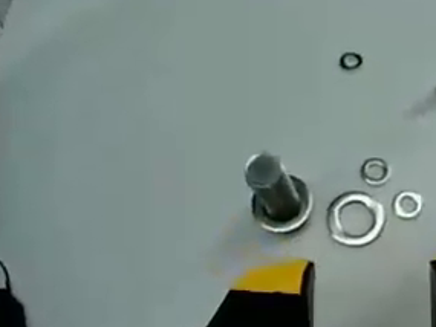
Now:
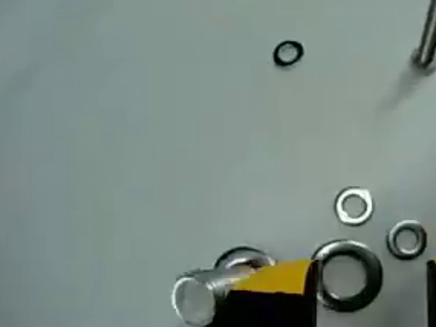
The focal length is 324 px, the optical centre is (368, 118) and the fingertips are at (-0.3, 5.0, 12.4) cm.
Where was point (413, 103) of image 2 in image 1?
[433, 118]
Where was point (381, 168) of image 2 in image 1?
[400, 155]
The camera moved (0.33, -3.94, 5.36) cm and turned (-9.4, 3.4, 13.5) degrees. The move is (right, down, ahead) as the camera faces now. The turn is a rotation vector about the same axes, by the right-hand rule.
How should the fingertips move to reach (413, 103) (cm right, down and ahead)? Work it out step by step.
In image 1: (433, 118)
Lens distortion: small
With the camera's turn undone = (433, 118) rotated by (9.4, -3.4, -13.5) degrees = (406, 52)
Shift in y = 52 - 103 = -51 px
Pixels from centre = 52 - 118 = -66 px
Depth = (focal length * move down - pixels from centre * move ahead) / shift = (324 * (-3.94) - (-66) * 5.36) / (-51) = (-1276.56 - (-353.76)) / (-51) = -922.8 / (-51) = 18.1 cm
Right of the camera = (x - centre x) * depth / focal length = (413 - 368) * 18.1 / 324 = 2.5 cm
Down from the camera = (y - centre y) * depth / focal length = (103 - 118) * 18.1 / 324 = -0.8 cm
Offset = (right, down, depth) - fingertips = (2.5, -0.8, 18.1) - (-0.3, 5.0, 12.4) = (2.8, -5.8, 5.7) cm
If I closed now, would that point be between the fingertips? no
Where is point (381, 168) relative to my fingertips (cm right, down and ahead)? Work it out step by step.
In image 1: (400, 155)
Lens distortion: small
With the camera's turn undone = (400, 155) rotated by (9.4, -3.4, -13.5) degrees = (382, 96)
Shift in y = 96 - 168 = -72 px
Pixels from centre = 96 - 118 = -22 px
Depth = (focal length * move down - pixels from centre * move ahead) / shift = (324 * (-3.94) - (-22) * 5.36) / (-72) = (-1276.56 - (-117.92)) / (-72) = -1158.64 / (-72) = 16.1 cm
Right of the camera = (x - centre x) * depth / focal length = (381 - 368) * 16.1 / 324 = 0.6 cm
Down from the camera = (y - centre y) * depth / focal length = (168 - 118) * 16.1 / 324 = 2.5 cm
Offset = (right, down, depth) - fingertips = (0.6, 2.5, 16.1) - (-0.3, 5.0, 12.4) = (0.9, -2.5, 3.7) cm
If I closed now, would that point be between the fingertips? no
